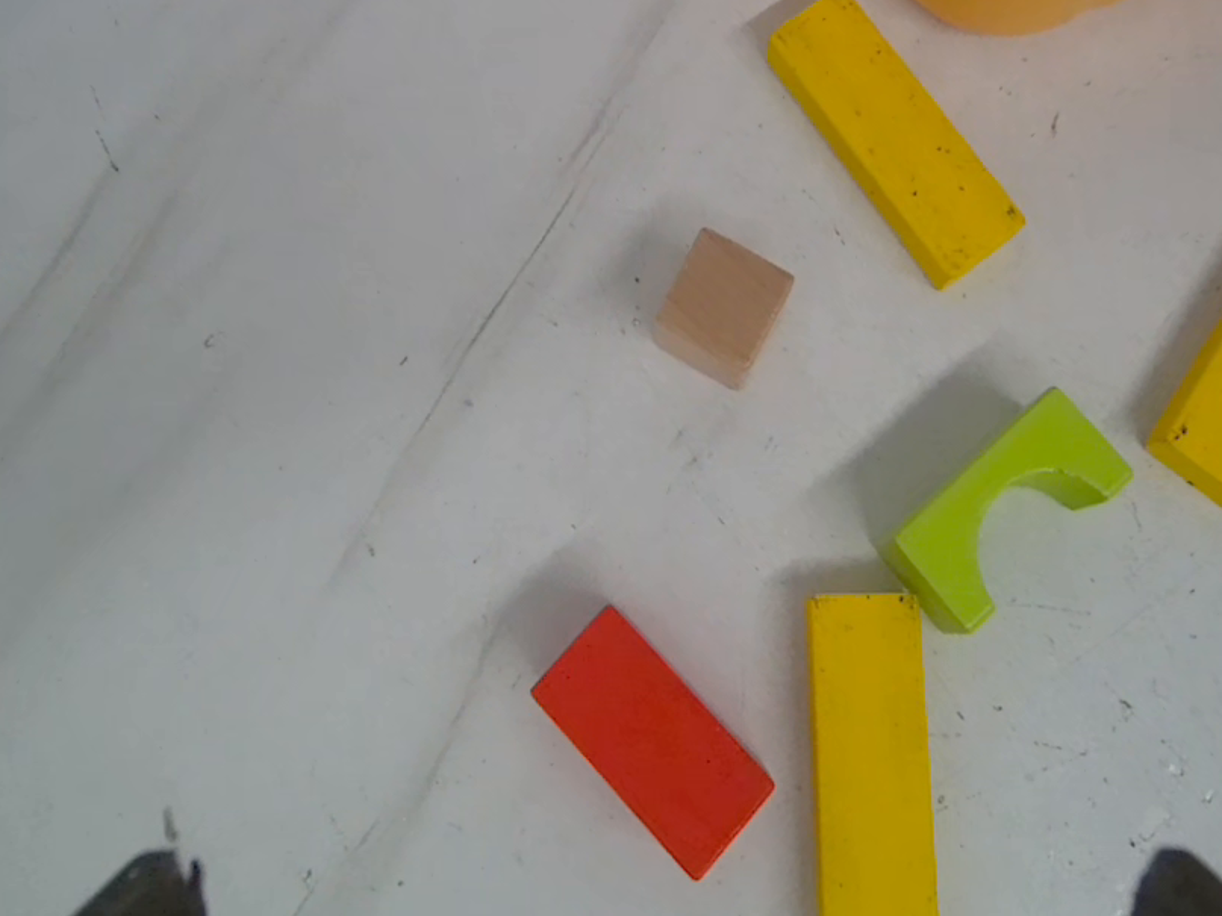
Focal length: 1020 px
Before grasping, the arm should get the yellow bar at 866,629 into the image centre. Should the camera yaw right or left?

right

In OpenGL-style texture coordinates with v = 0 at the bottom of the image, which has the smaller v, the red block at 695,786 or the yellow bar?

the red block

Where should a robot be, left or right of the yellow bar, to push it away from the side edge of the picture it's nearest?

right

